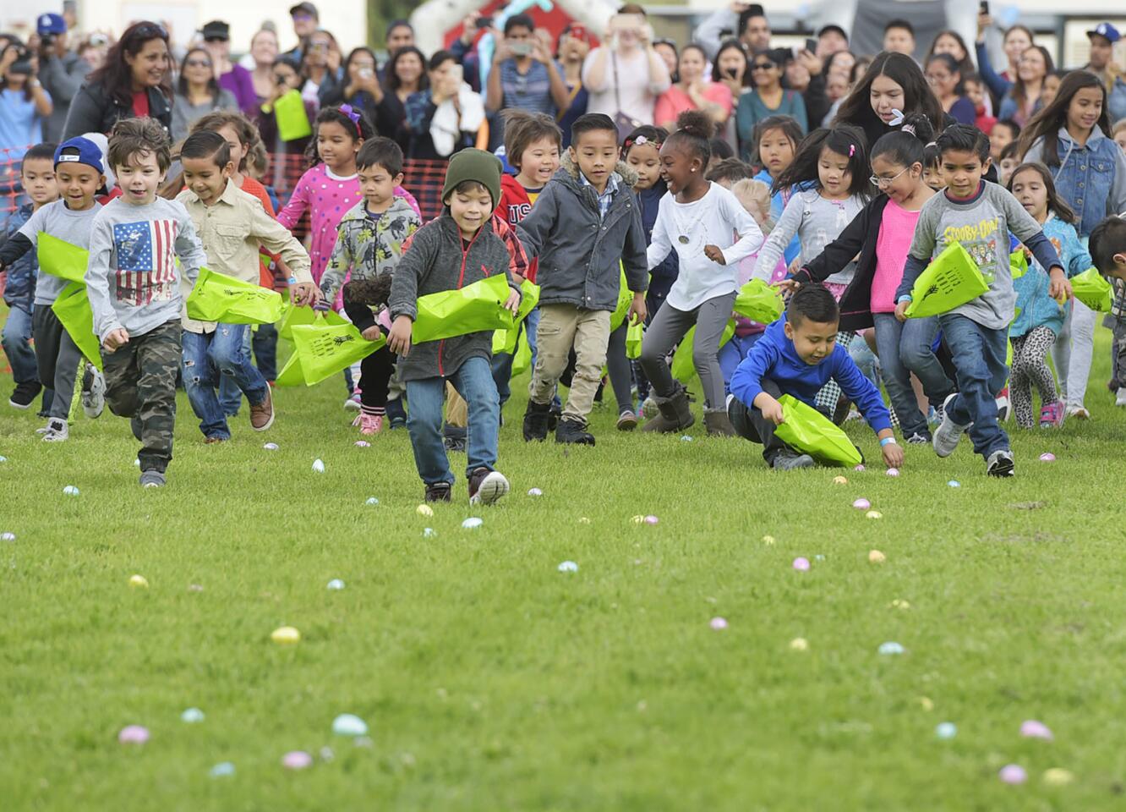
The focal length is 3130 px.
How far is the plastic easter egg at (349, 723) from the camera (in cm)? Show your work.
Endpoints: (331, 724), (367, 727)
Physical span ≈ 9.6 cm
Span in pixels = sqrt((367 - 331)^2 + (727 - 724)^2) = 36 px
Depth = focal length * physical span / span in pixels = 3130 * 9.6 / 36 = 834.7 cm
